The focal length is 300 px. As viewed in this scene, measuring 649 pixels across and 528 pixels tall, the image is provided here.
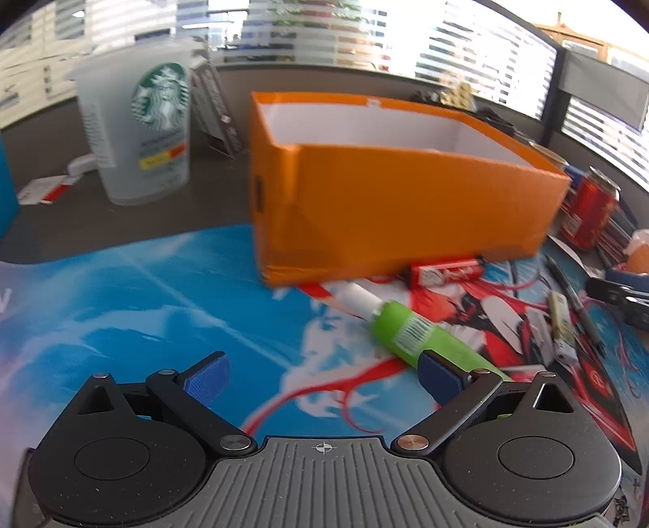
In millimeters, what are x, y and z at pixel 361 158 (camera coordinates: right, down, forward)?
(20, -68, 158)

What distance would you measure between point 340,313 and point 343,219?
2.50 inches

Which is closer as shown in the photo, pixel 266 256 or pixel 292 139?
pixel 266 256

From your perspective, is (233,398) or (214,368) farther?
(233,398)

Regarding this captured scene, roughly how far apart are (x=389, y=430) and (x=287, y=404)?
57mm

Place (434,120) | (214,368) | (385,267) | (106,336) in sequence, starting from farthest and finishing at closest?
(434,120) → (385,267) → (106,336) → (214,368)

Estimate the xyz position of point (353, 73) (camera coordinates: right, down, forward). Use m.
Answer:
(0.045, -0.330, 0.401)

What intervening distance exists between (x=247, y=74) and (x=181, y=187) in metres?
0.213

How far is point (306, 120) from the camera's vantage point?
1.014 ft

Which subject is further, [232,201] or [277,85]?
[277,85]

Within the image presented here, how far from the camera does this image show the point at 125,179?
0.262 meters

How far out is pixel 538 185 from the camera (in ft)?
0.671

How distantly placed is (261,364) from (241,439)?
4.31 inches

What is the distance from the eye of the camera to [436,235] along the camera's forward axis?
0.694ft

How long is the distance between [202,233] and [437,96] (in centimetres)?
45.5

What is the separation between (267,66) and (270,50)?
0.027 m

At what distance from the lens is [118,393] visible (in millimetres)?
72

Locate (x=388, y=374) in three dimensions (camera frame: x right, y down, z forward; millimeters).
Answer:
(38, 56, 172)

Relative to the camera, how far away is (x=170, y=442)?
55mm

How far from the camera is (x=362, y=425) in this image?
148 mm

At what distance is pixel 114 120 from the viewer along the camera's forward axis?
210 mm

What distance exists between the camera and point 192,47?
0.223 meters

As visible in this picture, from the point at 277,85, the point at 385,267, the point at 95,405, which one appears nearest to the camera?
the point at 95,405
